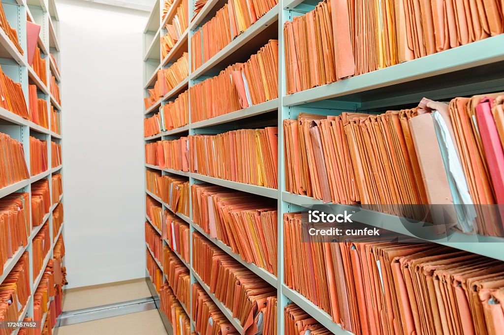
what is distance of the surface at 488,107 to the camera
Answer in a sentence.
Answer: In this image, the depth of the surface at 488,107 is roughly 1.50 metres.
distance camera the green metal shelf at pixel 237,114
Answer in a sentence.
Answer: Judging by eye, the green metal shelf at pixel 237,114 is 2.71 metres from the camera.
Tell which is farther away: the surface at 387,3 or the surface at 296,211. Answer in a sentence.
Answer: When the surface at 387,3 and the surface at 296,211 are compared by camera distance, the farther is the surface at 296,211.
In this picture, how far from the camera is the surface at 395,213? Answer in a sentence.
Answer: The distance from the camera to the surface at 395,213 is 1.76 metres.
